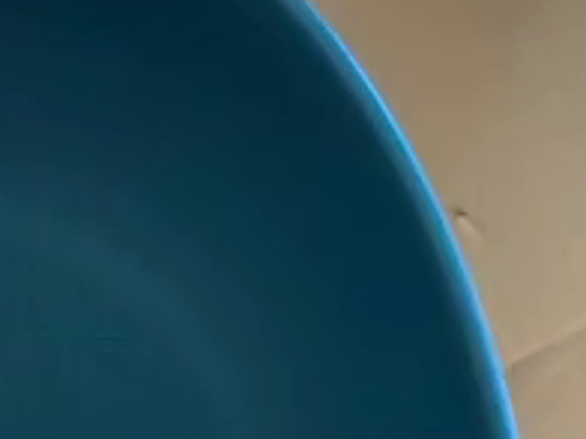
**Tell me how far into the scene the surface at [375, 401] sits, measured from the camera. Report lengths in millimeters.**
approx. 125 millimeters

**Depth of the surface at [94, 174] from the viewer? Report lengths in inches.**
approx. 5.9 inches

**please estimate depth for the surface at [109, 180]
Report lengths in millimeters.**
approx. 149 millimeters

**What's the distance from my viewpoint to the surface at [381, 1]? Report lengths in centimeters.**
approx. 74.2 centimeters

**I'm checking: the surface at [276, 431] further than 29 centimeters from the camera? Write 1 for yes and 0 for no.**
0

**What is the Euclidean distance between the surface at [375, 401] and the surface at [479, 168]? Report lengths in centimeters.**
approx. 61.2 centimeters

